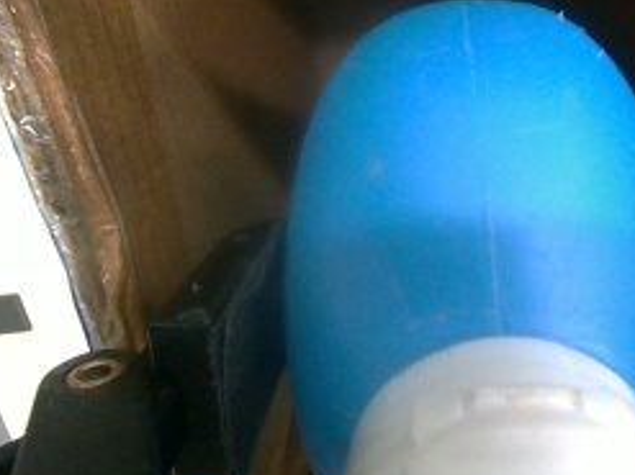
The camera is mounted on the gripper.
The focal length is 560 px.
Point <363, 252> — depth (m)? Return JSON. Answer: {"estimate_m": 0.072}
Estimate the distance between the camera and point <70, 160>. Report lengths in m. Return JSON. Answer: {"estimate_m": 0.068}
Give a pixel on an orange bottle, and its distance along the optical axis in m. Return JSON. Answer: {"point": null, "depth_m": null}
Tell me how far into the scene the blue bottle seen at <484, 242> sits, measured from the camera. Report lengths in m. Return JSON. Answer: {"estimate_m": 0.066}
